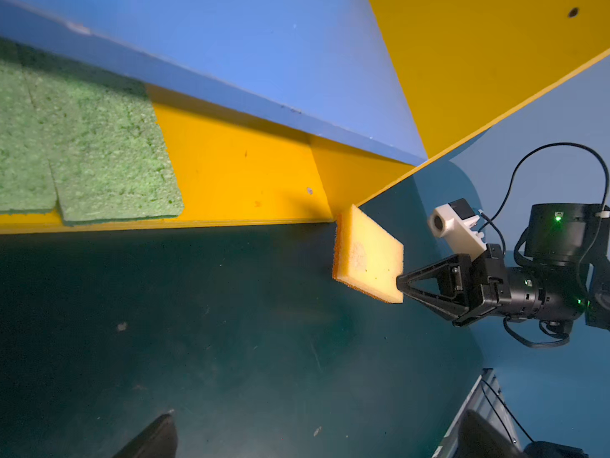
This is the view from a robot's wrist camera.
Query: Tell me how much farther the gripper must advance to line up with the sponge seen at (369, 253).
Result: 20.7cm.
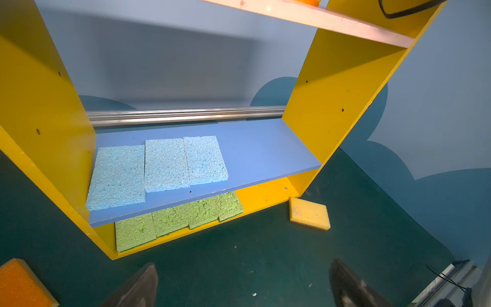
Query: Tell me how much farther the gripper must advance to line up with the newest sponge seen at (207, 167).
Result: 24.1cm.
